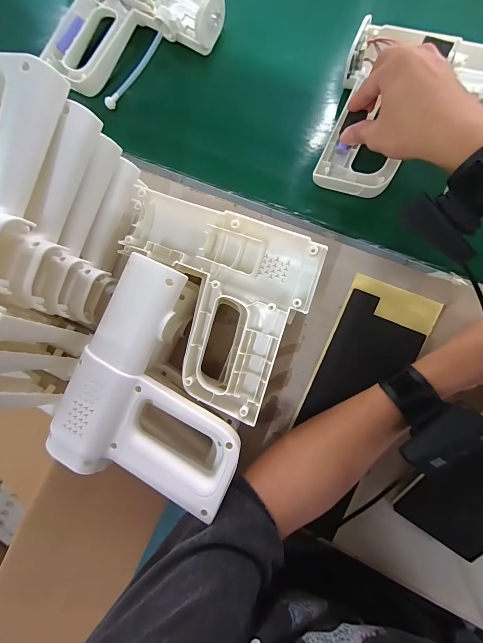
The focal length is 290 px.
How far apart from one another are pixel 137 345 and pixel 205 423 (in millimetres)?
98

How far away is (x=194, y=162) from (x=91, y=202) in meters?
0.17

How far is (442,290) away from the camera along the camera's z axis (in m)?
0.32

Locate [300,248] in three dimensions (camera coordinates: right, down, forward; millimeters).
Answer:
(56, -69, 270)

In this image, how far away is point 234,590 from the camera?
22.7 cm

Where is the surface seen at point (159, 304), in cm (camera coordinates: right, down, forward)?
(-7.8, -1.6, 27.2)

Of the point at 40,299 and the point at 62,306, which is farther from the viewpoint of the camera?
the point at 62,306

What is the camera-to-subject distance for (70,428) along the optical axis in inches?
10.31

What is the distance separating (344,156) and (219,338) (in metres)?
0.27

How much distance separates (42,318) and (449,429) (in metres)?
0.40

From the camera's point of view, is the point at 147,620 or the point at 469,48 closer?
the point at 147,620

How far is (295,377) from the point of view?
351 millimetres

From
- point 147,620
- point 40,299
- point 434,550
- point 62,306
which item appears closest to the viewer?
point 147,620

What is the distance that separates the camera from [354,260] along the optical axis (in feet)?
1.11

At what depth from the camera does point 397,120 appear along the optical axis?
24.6cm

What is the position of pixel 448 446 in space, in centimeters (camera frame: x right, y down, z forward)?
(17.6, 10.6, 24.5)

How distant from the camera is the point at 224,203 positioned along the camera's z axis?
1.171 feet

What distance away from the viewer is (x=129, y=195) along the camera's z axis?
0.32 m

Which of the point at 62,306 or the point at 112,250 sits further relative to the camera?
the point at 112,250

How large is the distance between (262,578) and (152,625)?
104 millimetres

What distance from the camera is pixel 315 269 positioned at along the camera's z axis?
0.912ft

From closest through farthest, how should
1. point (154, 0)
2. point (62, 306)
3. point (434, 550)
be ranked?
point (62, 306)
point (434, 550)
point (154, 0)

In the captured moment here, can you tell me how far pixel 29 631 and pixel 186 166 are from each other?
0.69m
